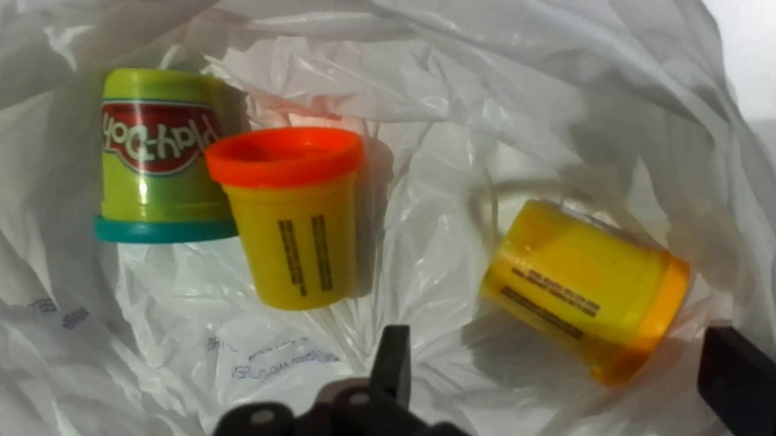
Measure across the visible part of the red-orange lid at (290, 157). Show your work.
Physical size ≈ 4.9 cm
Edges: (205, 160), (363, 155)
Size in pixels = √((363 - 205)² + (160 - 155)²) = 158 px
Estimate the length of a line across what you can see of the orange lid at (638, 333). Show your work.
Physical size ≈ 4.7 cm
Edges: (607, 385), (683, 260)
Size in pixels = √((683 - 607)² + (385 - 260)²) = 146 px
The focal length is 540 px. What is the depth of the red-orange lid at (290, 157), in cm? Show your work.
Depth = focal length × physical size / size in pixels = 540 × 4.9 / 158 = 16.7 cm
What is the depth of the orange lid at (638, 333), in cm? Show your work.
Depth = focal length × physical size / size in pixels = 540 × 4.7 / 146 = 17.4 cm
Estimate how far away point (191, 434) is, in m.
0.255
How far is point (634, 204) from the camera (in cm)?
18.9
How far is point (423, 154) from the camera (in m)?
0.201
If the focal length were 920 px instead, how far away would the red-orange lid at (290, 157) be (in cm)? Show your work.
Depth = focal length × physical size / size in pixels = 920 × 4.9 / 158 = 28.5 cm
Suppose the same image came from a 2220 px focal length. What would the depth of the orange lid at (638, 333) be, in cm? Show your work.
Depth = focal length × physical size / size in pixels = 2220 × 4.7 / 146 = 71.5 cm
